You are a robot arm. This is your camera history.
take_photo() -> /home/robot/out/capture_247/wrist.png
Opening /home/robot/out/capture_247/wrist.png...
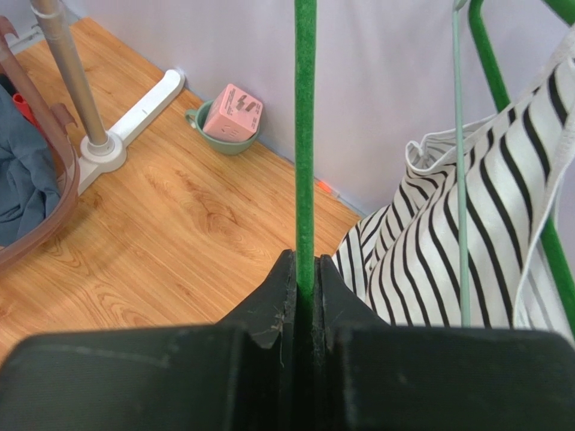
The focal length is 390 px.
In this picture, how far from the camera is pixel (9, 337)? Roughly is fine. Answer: The z-distance from the camera to pixel (9, 337) is 48 centimeters.
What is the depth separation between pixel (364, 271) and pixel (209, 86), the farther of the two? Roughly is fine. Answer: Behind pixel (364, 271), at a greater camera distance, sits pixel (209, 86), by 11 centimeters.
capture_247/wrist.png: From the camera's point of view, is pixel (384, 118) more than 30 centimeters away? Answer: Yep
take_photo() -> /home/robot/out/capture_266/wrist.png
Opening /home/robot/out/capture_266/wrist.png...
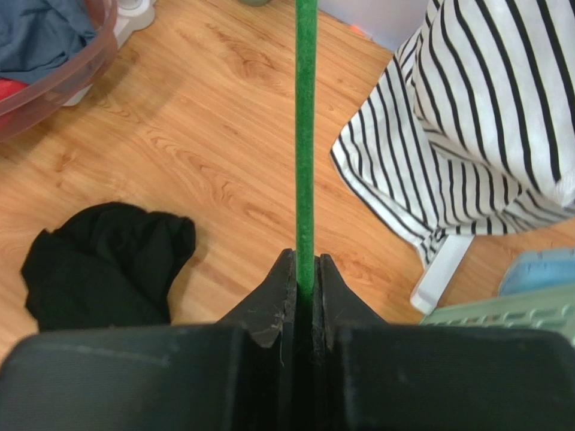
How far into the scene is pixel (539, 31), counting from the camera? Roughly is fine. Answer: The camera is separated from pixel (539, 31) by 28 centimeters.
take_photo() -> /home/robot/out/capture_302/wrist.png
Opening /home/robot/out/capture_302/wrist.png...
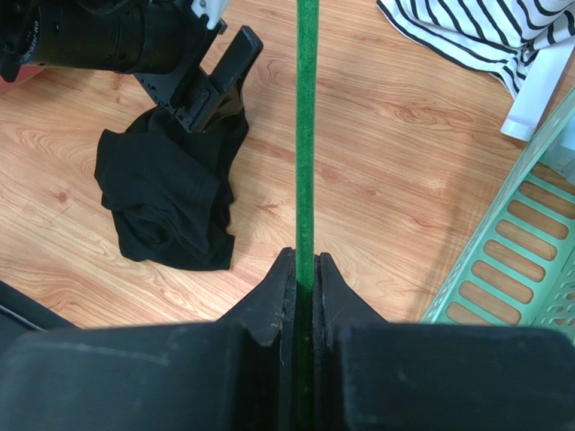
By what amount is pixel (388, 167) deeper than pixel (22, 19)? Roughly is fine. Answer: The distance from the camera to pixel (388, 167) exceeds that to pixel (22, 19) by 19 centimeters.
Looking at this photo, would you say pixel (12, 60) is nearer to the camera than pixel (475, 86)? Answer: Yep
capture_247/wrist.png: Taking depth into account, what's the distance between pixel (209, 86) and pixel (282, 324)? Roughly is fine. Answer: The 3D distance between pixel (209, 86) and pixel (282, 324) comes to 62 centimeters.
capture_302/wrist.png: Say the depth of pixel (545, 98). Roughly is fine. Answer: The distance between the lens and pixel (545, 98) is 37 centimeters.
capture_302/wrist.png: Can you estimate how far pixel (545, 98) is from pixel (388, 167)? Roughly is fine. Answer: The real-world distance between pixel (388, 167) and pixel (545, 98) is approximately 17 centimeters.
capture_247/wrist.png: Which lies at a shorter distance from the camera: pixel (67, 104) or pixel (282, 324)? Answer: Between pixel (67, 104) and pixel (282, 324), the one more in the foreground is pixel (282, 324).
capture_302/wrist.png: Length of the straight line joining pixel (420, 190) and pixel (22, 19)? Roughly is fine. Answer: The straight-line distance between pixel (420, 190) and pixel (22, 19) is 34 centimeters.
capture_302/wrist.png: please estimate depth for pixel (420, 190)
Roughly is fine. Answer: The camera depth at pixel (420, 190) is 39 centimeters.
